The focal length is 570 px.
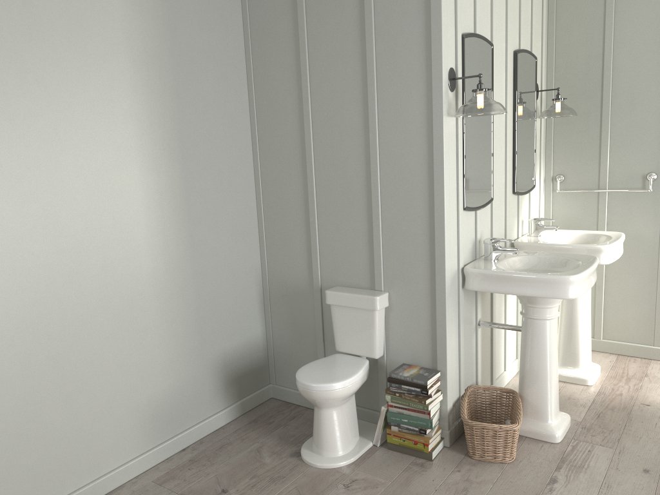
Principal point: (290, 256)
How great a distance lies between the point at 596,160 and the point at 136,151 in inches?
118

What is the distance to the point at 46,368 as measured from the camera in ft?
7.92

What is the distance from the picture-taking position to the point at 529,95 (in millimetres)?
3562

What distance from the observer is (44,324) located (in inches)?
94.3

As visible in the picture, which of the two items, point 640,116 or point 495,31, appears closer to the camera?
point 495,31

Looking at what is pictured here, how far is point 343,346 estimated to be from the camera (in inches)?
121

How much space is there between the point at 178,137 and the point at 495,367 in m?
2.24

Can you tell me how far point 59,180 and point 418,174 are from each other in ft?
5.33

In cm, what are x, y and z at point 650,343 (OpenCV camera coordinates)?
(242, 59, 382)

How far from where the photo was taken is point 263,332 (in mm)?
3523

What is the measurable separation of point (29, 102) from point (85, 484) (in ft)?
5.55

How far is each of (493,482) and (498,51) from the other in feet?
7.31

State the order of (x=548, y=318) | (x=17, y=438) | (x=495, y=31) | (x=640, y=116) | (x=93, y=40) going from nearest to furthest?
(x=17, y=438)
(x=93, y=40)
(x=548, y=318)
(x=495, y=31)
(x=640, y=116)

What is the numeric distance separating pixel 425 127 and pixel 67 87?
5.25 feet

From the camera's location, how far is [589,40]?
3720 mm

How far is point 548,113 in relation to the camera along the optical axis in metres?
3.62

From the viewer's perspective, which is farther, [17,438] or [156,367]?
[156,367]

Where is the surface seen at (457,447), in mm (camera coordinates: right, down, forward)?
(846, 969, 2886)

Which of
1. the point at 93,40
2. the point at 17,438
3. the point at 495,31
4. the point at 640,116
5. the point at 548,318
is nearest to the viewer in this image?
the point at 17,438

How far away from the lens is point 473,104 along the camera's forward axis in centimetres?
254

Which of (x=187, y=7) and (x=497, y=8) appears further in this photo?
(x=497, y=8)

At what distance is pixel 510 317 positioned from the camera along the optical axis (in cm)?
359

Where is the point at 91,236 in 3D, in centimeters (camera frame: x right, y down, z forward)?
(-89, -9, 255)
